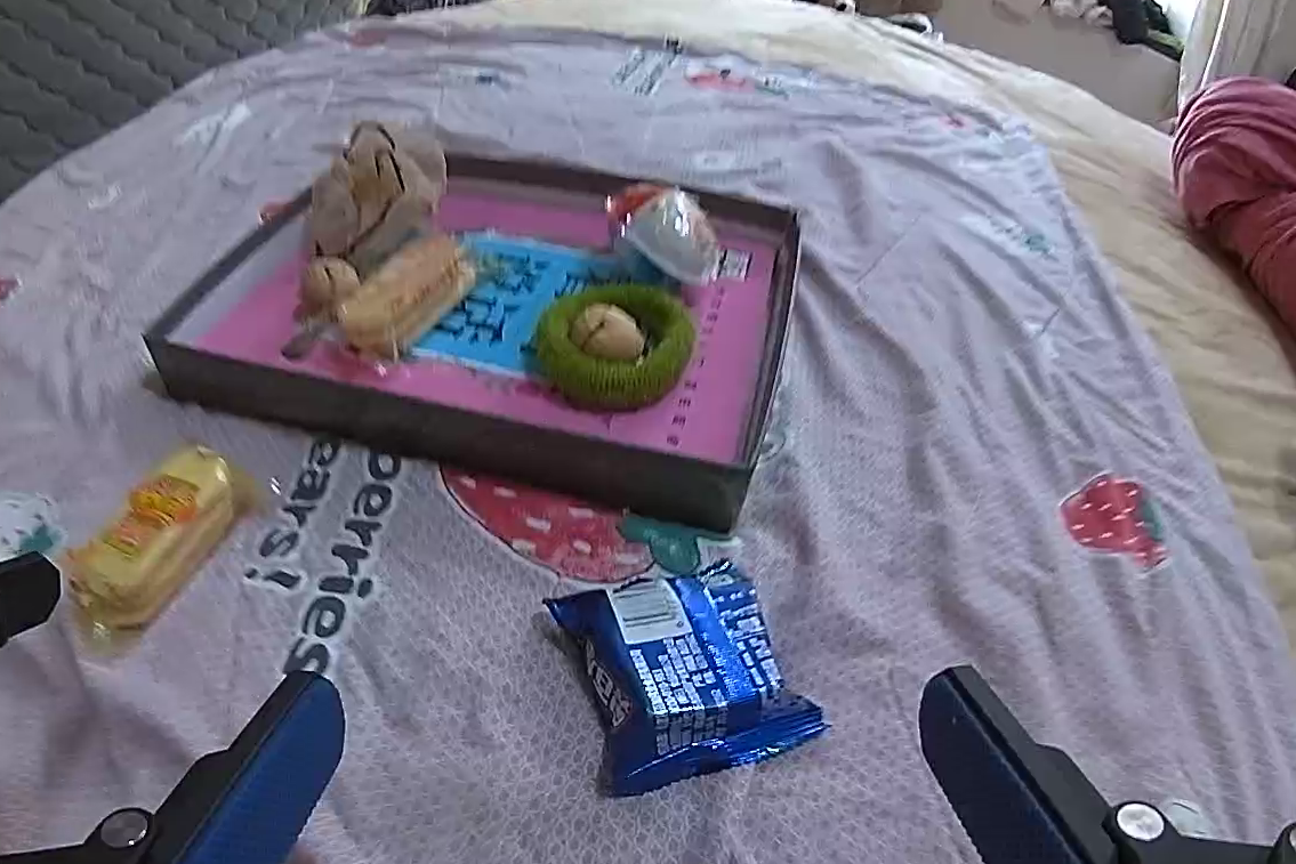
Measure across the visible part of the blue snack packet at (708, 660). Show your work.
Physical span ≈ 5.5 cm
Opposite edges: (597, 699), (769, 640)
Apparent span = √((769 − 597)² + (699 − 640)²) = 182 px
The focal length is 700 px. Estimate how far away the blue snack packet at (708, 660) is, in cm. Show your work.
Depth = focal length × physical span ÷ apparent span = 700 × 5.5 ÷ 182 = 21.2 cm
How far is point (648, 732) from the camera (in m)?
0.186
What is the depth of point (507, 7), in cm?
101.0
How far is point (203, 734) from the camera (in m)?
0.180
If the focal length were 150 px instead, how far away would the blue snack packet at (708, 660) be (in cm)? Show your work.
Depth = focal length × physical span ÷ apparent span = 150 × 5.5 ÷ 182 = 4.5 cm
